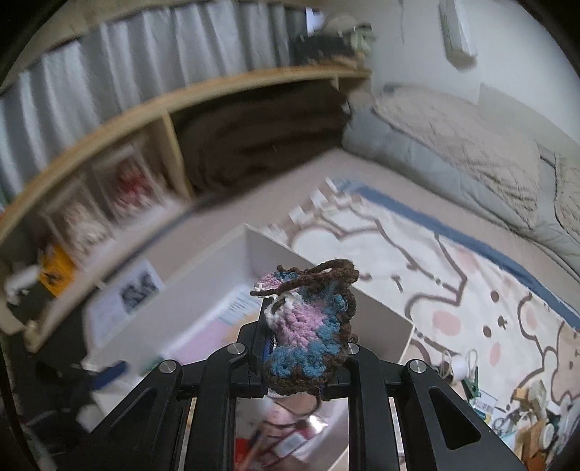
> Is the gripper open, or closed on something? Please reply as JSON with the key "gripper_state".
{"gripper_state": "closed on something"}
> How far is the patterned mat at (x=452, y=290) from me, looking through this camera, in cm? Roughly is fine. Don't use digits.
Thirty-four centimetres.
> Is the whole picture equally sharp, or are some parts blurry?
No, the left side of the picture looks noticeably blurrier than the middle and right.
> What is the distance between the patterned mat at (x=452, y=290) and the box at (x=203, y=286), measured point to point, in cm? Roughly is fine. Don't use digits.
Forty-four centimetres.
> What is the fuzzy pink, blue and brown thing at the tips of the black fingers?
A bundle of multicoloured yarn or knitted material
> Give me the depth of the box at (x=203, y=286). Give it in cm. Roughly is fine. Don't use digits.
Thirty centimetres.
